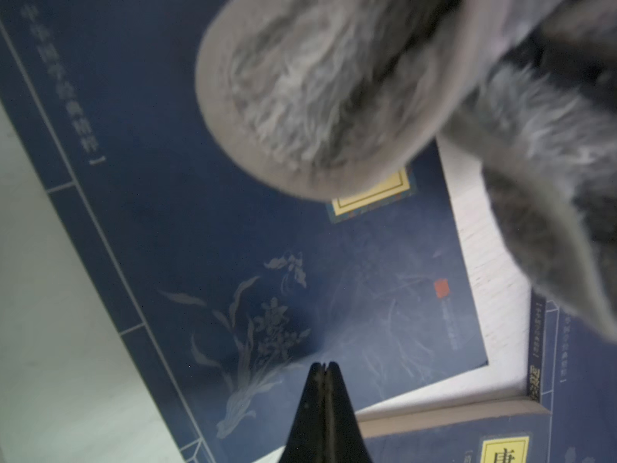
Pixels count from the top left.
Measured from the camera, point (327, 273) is 4.5 in away.
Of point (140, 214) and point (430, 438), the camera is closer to point (140, 214).
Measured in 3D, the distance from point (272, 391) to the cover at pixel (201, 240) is 2.9 in.
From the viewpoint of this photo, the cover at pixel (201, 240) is 4.1 in away.
